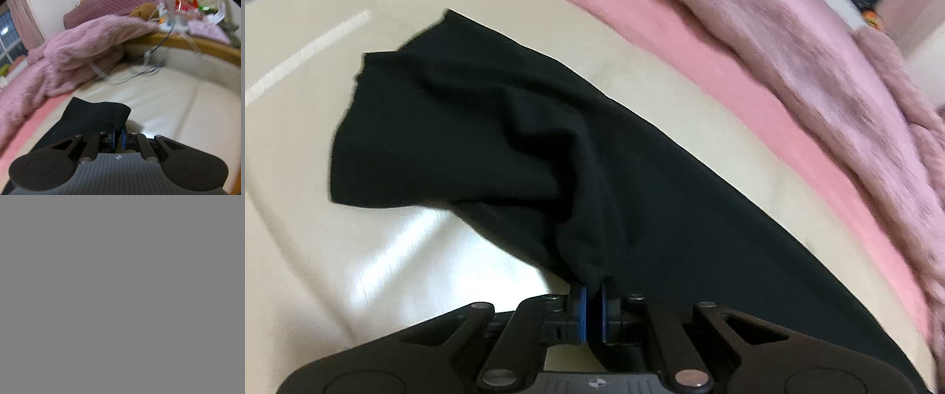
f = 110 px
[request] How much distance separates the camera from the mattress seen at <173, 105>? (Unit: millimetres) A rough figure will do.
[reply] 191 mm, roughly.
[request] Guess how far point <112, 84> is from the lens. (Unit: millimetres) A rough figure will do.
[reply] 280 mm from the camera.
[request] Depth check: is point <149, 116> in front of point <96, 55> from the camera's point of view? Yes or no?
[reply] yes
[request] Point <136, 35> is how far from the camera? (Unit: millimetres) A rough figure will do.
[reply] The camera is 281 mm from point <136, 35>.
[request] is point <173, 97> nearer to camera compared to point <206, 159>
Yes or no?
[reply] no
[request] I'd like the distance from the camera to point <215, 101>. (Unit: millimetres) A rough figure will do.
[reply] I'd estimate 164 mm.
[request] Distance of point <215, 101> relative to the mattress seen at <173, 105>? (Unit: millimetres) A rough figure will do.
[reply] ~98 mm
